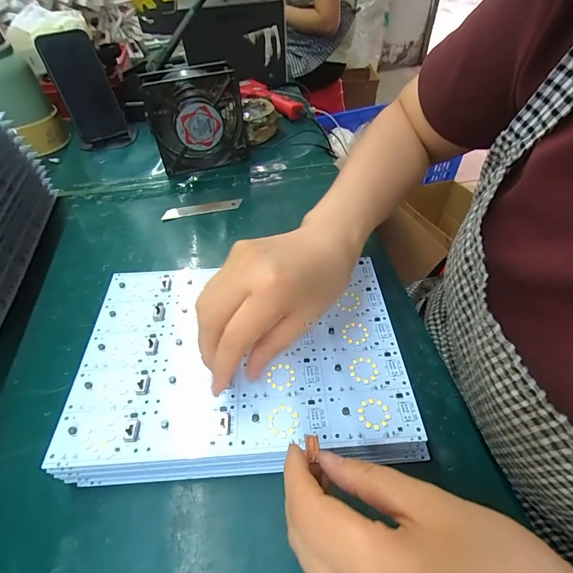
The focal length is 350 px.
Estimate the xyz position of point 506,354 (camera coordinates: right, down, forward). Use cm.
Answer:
(10.7, 3.3, 16.8)

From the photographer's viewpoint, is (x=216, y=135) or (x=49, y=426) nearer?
(x=49, y=426)

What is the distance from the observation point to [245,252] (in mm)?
217

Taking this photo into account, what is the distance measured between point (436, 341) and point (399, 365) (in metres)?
0.09

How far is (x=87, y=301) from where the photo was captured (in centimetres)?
34.7

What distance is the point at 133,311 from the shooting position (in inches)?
11.58

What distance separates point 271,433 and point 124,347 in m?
0.14

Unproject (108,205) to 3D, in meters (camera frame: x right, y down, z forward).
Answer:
(-0.230, -0.105, 0.446)

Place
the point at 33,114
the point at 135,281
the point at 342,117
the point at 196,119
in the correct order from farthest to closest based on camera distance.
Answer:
the point at 342,117, the point at 33,114, the point at 196,119, the point at 135,281

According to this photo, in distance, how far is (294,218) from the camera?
422mm

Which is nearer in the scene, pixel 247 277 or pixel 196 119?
pixel 247 277

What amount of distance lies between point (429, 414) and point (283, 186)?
33.2cm

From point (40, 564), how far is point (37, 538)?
1.5 cm

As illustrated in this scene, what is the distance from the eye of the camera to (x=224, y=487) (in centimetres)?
23.1

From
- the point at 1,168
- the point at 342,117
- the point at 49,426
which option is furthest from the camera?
the point at 342,117

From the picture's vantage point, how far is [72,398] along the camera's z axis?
0.799 ft

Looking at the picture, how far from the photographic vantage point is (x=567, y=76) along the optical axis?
0.17m

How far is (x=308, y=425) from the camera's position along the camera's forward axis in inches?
8.94

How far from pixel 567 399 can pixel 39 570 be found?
0.977 feet

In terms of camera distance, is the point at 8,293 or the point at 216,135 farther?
the point at 216,135

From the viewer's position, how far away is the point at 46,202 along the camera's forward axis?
436 mm

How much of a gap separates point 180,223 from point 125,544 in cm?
31.6

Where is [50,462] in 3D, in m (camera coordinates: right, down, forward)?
(-0.148, 0.110, 0.216)
